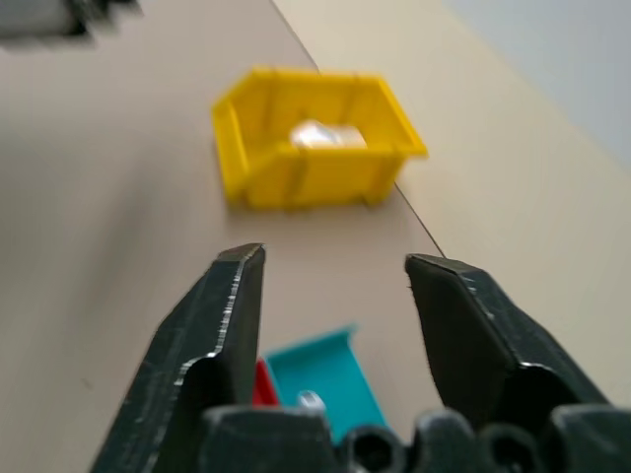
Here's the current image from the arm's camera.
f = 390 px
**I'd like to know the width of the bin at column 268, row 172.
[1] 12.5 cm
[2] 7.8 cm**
1

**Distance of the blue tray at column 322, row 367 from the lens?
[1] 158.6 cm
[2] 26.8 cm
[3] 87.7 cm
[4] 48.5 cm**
2

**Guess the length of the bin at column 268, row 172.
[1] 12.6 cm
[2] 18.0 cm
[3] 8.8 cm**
2

